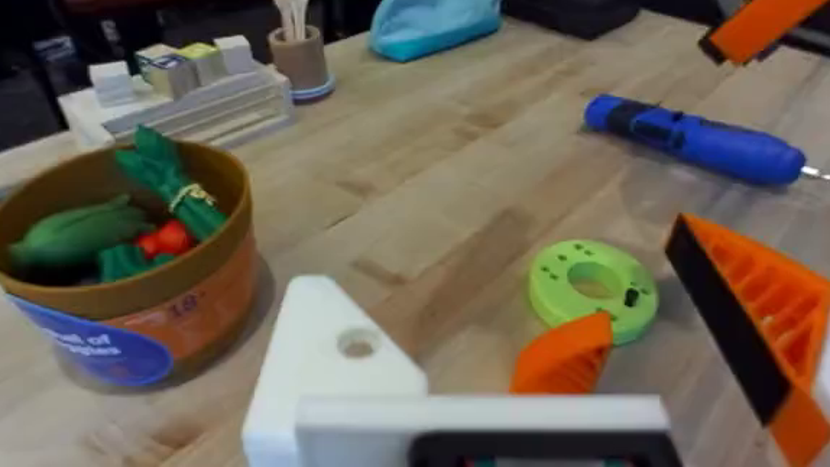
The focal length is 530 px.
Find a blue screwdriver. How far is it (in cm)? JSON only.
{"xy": [732, 149], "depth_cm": 49.0}
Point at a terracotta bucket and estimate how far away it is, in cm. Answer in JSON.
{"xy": [140, 328], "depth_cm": 27.6}
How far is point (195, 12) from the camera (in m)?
2.909
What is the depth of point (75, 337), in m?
0.273
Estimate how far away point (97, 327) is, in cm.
26.6
